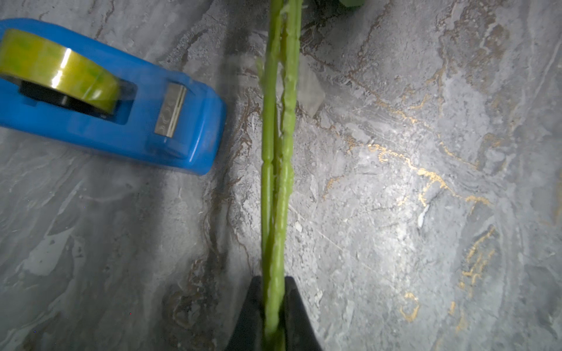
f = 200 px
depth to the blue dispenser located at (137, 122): 99 mm
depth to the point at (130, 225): 126 mm
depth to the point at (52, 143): 132 mm
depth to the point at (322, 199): 124 mm
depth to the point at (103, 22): 139 mm
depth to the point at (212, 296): 121 mm
